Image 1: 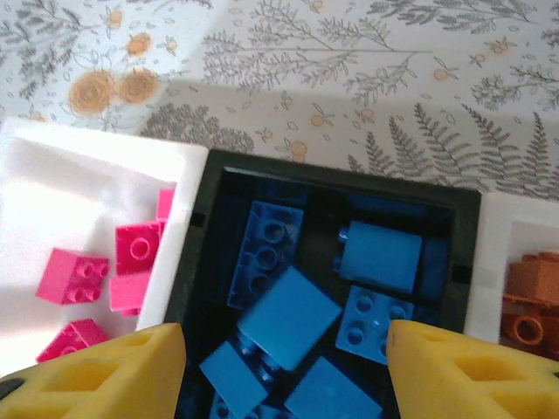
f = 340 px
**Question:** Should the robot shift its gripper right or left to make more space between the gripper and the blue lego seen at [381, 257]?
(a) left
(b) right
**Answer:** (a) left

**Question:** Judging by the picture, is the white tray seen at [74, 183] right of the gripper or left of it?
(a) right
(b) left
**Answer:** (b) left

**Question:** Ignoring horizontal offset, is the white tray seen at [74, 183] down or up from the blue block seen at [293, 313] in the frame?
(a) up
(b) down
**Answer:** (a) up

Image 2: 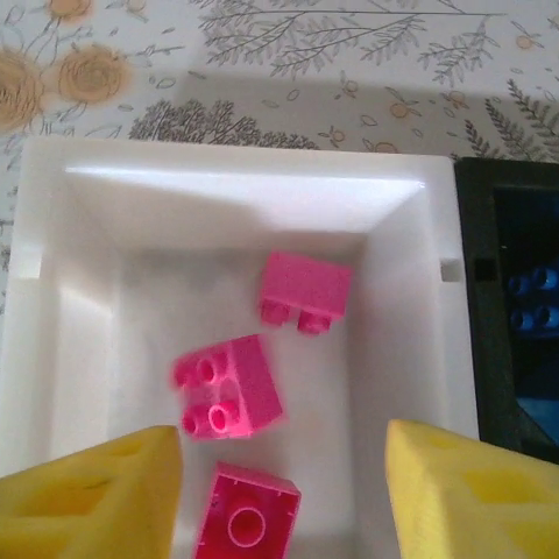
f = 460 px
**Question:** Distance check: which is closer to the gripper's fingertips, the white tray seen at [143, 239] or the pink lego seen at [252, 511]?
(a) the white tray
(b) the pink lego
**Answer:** (b) the pink lego

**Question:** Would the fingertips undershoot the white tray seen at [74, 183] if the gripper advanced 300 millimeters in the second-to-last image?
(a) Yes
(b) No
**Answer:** (b) No

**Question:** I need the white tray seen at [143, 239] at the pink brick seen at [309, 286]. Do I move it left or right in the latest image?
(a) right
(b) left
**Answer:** (a) right

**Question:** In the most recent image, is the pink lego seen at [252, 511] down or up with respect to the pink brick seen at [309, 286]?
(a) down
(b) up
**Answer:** (a) down

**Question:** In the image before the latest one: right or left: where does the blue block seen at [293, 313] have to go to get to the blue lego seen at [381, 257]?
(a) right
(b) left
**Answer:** (a) right

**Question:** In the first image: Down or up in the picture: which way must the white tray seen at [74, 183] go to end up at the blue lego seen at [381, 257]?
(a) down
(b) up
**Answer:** (a) down

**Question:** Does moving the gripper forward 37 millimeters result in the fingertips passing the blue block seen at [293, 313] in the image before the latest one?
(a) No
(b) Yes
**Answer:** (a) No

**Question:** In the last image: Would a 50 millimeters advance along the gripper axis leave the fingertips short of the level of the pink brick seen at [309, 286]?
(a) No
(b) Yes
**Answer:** (b) Yes

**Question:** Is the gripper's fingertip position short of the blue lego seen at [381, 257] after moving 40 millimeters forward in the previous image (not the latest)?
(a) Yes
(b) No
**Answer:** (a) Yes

